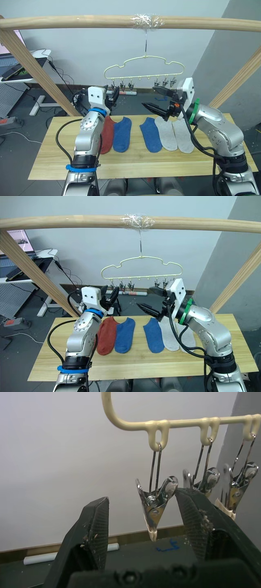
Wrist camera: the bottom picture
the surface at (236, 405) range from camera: 63.7 centimetres
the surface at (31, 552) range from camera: 84.8 centimetres
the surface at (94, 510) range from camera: 8.0 centimetres
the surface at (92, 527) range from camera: 7.1 centimetres
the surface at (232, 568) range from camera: 5.0 centimetres
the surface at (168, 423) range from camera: 16.3 centimetres
